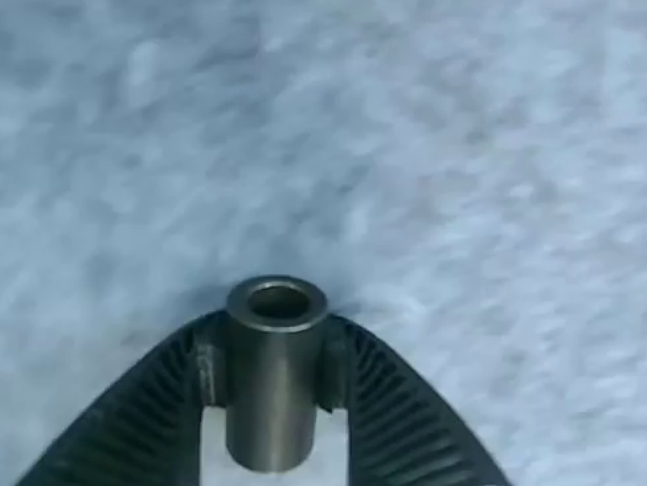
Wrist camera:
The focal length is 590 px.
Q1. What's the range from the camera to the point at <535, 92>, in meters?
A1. Approximately 0.110m.

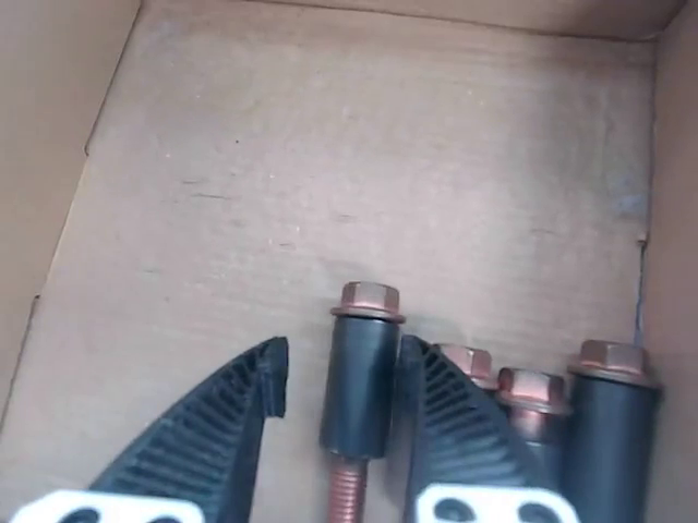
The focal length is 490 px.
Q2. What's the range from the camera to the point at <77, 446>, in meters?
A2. Approximately 0.159m.

